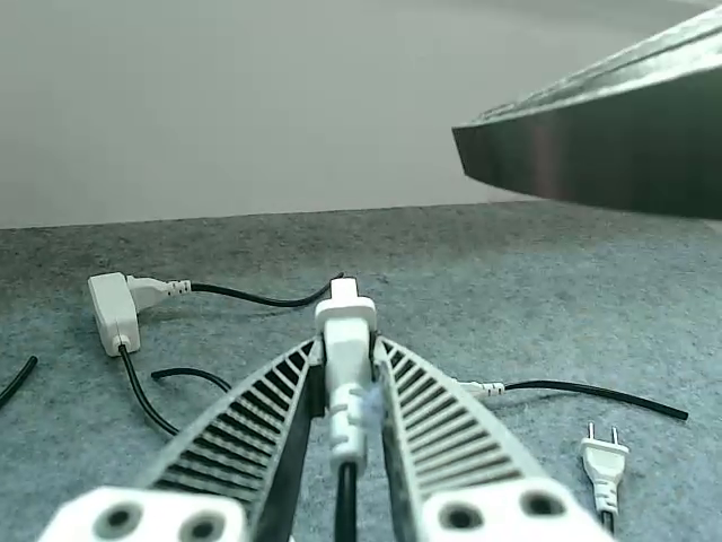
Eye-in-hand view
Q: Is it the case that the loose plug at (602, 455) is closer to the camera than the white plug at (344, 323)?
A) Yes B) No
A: B
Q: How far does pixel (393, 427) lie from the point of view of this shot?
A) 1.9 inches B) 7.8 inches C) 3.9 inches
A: C
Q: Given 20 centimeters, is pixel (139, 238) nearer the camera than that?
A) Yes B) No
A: B
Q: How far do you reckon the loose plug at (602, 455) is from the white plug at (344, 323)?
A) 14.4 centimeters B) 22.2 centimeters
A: B
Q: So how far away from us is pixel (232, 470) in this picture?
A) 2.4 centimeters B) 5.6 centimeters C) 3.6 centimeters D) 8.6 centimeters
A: D
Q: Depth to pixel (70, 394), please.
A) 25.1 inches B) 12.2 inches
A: B
